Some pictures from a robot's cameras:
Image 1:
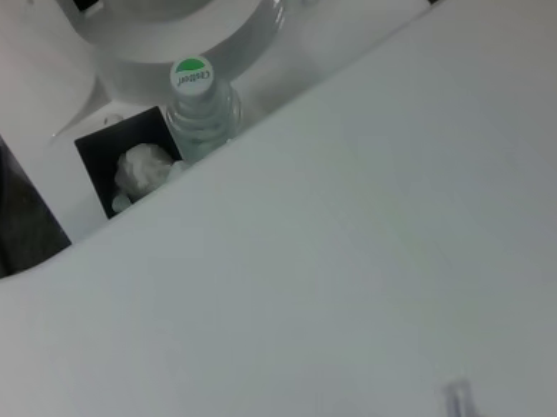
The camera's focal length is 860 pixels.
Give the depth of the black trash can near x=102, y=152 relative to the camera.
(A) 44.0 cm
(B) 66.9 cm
(B)
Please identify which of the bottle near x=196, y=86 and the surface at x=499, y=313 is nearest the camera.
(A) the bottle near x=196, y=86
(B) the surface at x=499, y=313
(B)
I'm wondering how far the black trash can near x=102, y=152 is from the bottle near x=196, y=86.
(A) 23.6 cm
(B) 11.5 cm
(B)
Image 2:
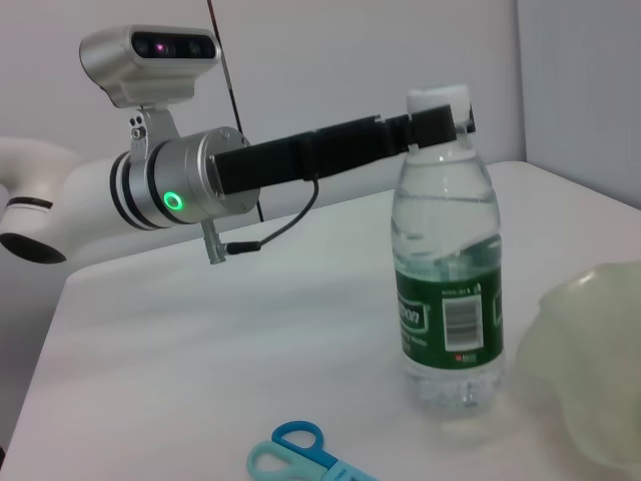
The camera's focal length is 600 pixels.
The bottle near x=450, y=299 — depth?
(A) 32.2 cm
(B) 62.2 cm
(A)
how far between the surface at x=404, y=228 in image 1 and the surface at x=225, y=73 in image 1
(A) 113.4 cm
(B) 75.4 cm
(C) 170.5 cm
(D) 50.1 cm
(D)
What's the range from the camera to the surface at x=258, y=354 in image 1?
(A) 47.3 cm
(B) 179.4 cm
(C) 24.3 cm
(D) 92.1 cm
(C)
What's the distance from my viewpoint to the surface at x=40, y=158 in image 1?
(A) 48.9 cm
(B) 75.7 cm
(B)
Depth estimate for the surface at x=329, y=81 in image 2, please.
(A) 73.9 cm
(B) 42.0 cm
(A)
